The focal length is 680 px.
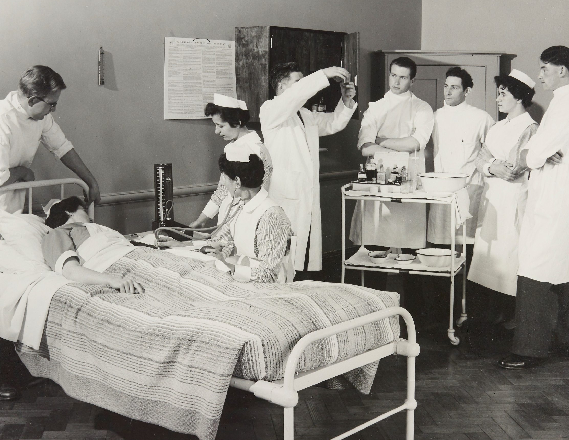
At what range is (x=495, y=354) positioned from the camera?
386 cm

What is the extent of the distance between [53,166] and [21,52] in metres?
0.60

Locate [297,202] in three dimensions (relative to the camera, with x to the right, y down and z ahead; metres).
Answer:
(0.08, -0.11, 4.31)

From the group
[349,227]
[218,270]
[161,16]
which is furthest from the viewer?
[349,227]

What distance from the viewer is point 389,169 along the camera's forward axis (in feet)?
14.0

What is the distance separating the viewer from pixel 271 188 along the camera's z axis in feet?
14.1

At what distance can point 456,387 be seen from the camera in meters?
3.40

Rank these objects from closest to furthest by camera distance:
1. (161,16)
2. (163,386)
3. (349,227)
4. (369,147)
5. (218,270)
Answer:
(163,386)
(218,270)
(161,16)
(369,147)
(349,227)

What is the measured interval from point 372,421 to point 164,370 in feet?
2.56

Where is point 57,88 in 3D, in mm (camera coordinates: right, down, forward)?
(-1130, -656, 3362)

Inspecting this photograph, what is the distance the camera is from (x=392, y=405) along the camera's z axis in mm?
3238

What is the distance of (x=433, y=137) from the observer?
471cm

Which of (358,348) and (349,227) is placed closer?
(358,348)

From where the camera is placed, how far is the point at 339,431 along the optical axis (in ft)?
9.70

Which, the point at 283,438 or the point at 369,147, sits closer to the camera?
the point at 283,438

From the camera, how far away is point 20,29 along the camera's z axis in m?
3.22

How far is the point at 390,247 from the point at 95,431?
2379 millimetres

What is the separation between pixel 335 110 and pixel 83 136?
70.1 inches

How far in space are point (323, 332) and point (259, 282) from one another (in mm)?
772

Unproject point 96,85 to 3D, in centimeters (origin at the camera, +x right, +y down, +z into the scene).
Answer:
(-103, -74, 371)

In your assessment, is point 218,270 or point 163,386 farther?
point 218,270

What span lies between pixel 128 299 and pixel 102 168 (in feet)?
4.19

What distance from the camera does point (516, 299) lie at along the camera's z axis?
377 centimetres
